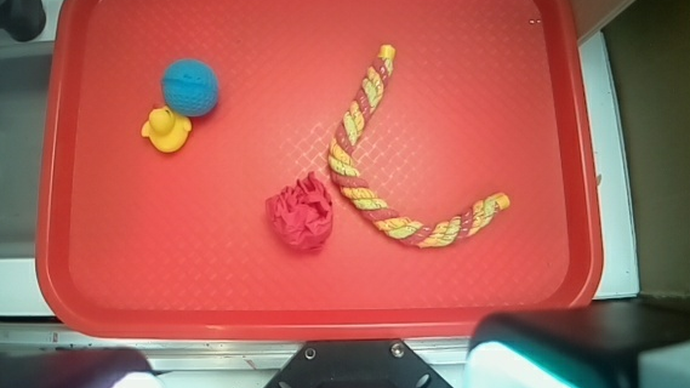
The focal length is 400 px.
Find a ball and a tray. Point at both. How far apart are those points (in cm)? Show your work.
Ball: at (189, 86), depth ≈ 26.5 cm
Tray: at (314, 290), depth ≈ 27.8 cm
Offset across the image ≈ 16.1 cm
Depth offset = 27.8 − 26.5 = 1.3 cm
Distance = √(offset across the image² + depth offset²) = √(16.1² + 1.3²) = 16.2 cm
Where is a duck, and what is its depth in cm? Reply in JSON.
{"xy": [167, 130], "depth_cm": 27.7}
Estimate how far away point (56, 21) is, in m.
0.30
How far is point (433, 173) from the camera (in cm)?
29.1
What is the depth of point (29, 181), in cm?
28.7
